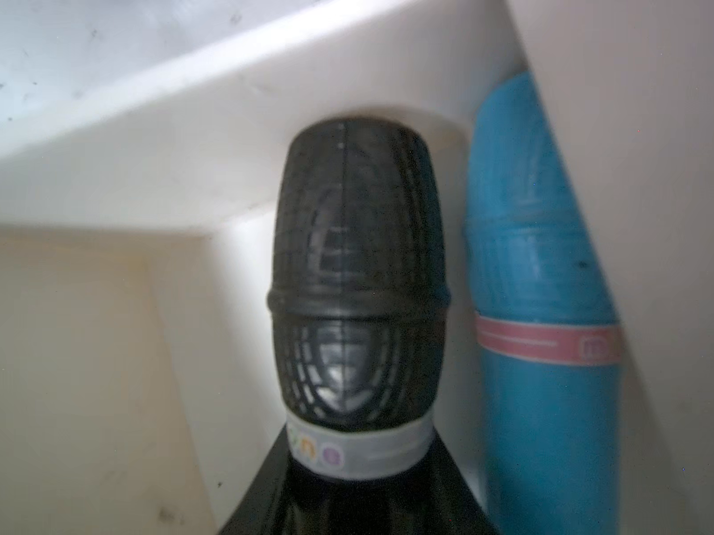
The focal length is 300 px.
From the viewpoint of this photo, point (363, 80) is 6.2 centimetres away.
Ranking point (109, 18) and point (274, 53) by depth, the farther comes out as point (109, 18).
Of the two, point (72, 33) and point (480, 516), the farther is point (72, 33).
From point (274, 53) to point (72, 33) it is 14.8 centimetres.
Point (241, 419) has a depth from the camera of 12.1 centimetres.
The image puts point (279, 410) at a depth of 12.0 centimetres.
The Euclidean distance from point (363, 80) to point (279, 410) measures 11.1 centimetres.
